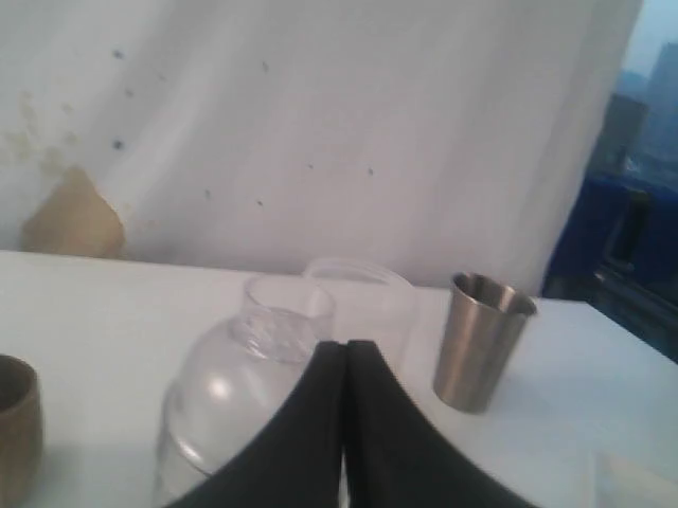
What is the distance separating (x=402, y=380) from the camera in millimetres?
554

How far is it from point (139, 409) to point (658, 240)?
70.20 inches

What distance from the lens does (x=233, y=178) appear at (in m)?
0.672

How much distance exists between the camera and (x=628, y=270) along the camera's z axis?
1.737 m

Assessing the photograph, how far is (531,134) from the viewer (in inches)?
31.89

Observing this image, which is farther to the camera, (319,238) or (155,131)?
(319,238)

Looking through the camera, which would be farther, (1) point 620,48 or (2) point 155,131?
(1) point 620,48

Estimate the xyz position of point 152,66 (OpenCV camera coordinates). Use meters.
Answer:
(-0.209, -0.185, 0.592)

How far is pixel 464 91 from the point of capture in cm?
74.1

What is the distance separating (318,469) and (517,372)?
641 mm

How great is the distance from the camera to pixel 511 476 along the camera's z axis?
1.495 ft

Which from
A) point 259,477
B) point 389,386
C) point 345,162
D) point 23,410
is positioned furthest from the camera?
point 345,162

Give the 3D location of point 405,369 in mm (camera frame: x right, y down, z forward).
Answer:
(74, 154, 578)

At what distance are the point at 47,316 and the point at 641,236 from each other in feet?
5.708

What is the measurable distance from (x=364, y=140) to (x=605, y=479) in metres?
0.471

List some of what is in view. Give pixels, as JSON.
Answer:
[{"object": "dome lid", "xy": [228, 391]}]

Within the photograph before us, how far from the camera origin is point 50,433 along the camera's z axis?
0.363 metres

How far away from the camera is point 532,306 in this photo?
1.708 ft
